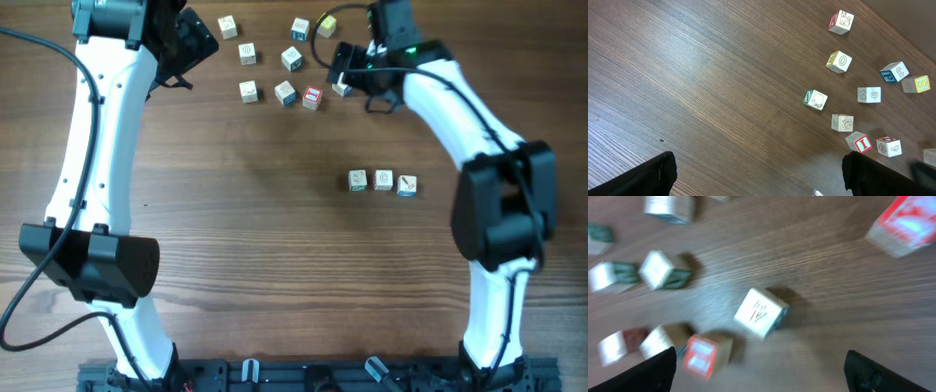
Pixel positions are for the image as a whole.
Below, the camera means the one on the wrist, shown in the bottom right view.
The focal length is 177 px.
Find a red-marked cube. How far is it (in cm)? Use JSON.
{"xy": [705, 354], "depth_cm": 15.5}
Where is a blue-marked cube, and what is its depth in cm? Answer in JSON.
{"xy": [761, 311], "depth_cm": 13.7}
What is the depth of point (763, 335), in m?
0.137
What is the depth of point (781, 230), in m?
0.162
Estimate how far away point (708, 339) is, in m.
0.162
